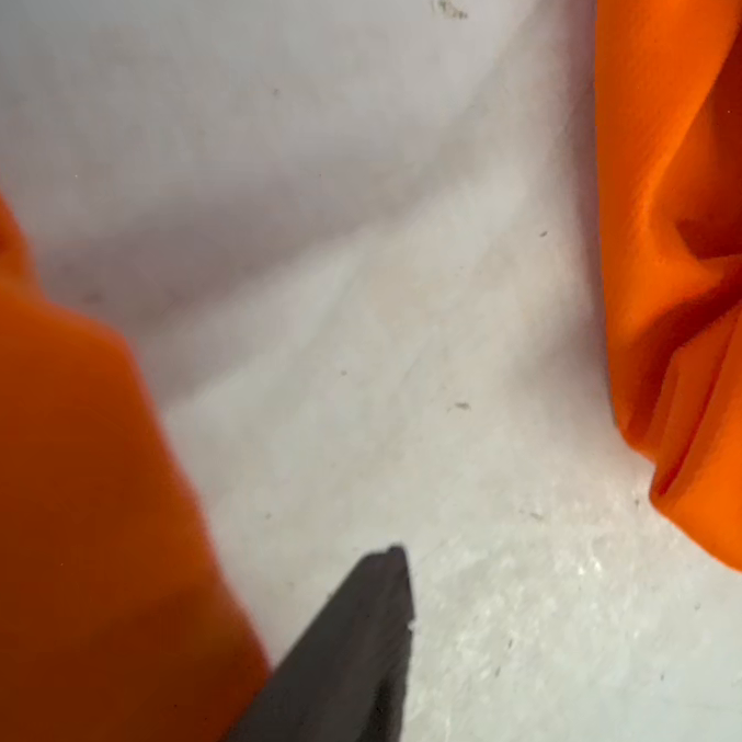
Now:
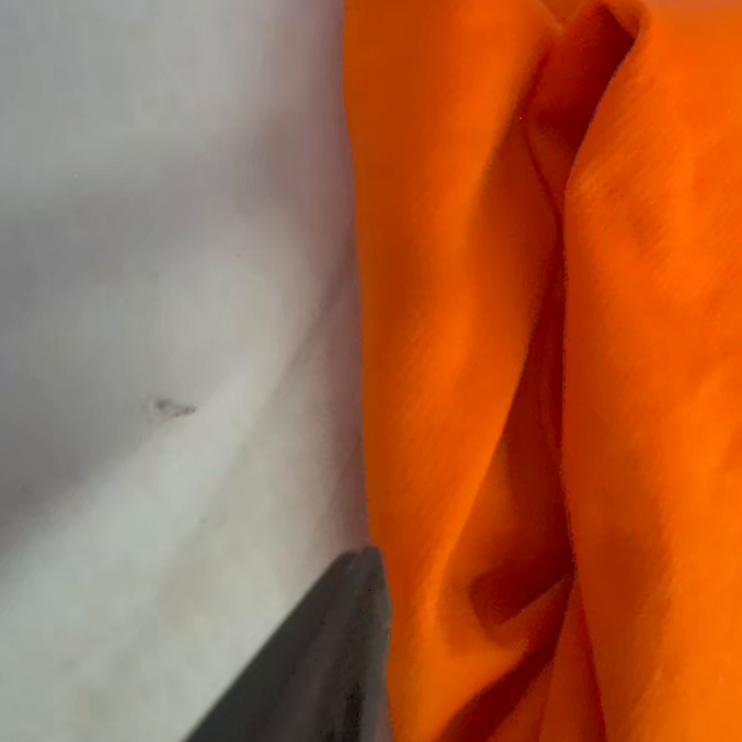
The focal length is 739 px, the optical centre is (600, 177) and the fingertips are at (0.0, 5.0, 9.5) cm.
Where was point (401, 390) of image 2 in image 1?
[630, 15]
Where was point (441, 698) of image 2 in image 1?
[648, 295]
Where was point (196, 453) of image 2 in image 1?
[467, 51]
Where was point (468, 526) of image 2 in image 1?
[681, 154]
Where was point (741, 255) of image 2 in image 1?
out of view
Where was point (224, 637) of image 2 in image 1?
[481, 202]
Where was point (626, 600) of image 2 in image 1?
out of view
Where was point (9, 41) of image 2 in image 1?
out of view
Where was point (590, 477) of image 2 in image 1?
out of view
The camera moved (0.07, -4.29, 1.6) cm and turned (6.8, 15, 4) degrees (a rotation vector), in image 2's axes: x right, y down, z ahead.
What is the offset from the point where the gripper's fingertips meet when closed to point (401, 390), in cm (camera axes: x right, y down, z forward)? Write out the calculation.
Same point in image 1: (630, 15)
Lens distortion: small, but non-square pixels can throw off triangulation
Estimated depth ≈ 12.3 cm
Right of the camera ≈ -3.3 cm
Down from the camera ≈ 3.3 cm
Offset = (right, down, depth) − fingertips = (-3.3, 3.3, 12.3) − (0.0, 5.0, 9.5) = (-3.3, -1.7, 2.8) cm
Between the fingers? no
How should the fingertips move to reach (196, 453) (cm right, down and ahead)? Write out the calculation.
Same point in image 1: (467, 51)
Lens distortion: small, but non-square pixels can throw off triangulation
Estimated depth ≈ 11.3 cm
Right of the camera ≈ -6.2 cm
Down from the camera ≈ 4.0 cm
Offset = (right, down, depth) − fingertips = (-6.2, 4.0, 11.3) − (0.0, 5.0, 9.5) = (-6.2, -1.0, 1.8) cm
Between the fingers? no
